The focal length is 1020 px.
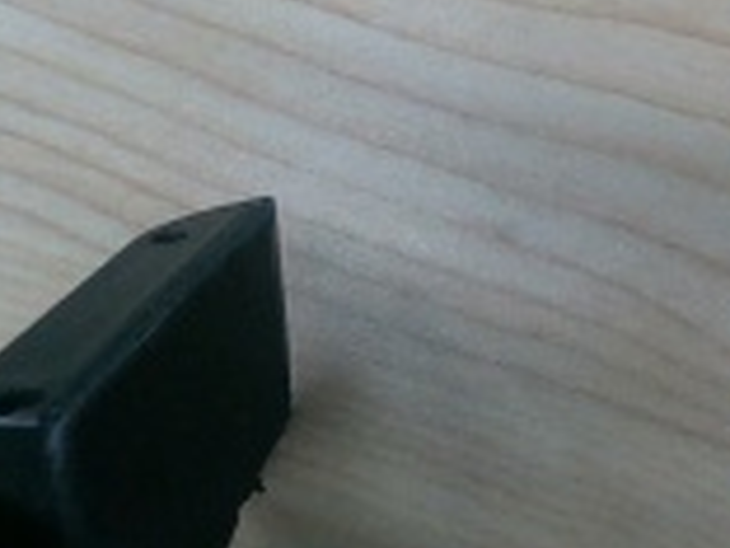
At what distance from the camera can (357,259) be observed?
11.2cm

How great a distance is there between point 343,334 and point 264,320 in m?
0.021

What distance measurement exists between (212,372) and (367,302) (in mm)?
31

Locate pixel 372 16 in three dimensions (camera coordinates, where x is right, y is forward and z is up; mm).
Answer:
(1, 125, 31)

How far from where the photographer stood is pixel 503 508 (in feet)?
0.319

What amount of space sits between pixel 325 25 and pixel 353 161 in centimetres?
2.0

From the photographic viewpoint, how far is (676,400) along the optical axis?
9.8 centimetres

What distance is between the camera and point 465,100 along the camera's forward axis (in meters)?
0.117

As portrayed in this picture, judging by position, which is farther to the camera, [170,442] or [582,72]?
[582,72]

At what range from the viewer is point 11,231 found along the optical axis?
0.400ft

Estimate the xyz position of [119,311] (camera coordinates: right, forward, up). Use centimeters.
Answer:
(-1.6, 7.4, -0.2)

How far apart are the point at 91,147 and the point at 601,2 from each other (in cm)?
6.2

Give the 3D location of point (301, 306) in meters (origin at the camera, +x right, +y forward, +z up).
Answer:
(-0.006, 0.111, -0.003)

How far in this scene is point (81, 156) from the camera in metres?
0.125

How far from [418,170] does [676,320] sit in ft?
0.109

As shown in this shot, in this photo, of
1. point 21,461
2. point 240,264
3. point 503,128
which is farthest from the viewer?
point 503,128

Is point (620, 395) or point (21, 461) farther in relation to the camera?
point (620, 395)

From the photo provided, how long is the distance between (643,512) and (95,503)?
0.051m

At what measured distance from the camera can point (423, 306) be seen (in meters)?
0.108

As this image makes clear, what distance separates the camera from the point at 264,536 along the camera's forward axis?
0.334ft

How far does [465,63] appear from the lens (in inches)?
4.70

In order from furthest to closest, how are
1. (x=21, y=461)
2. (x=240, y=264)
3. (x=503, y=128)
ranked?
(x=503, y=128), (x=240, y=264), (x=21, y=461)

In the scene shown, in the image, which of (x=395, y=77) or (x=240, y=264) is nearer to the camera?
(x=240, y=264)
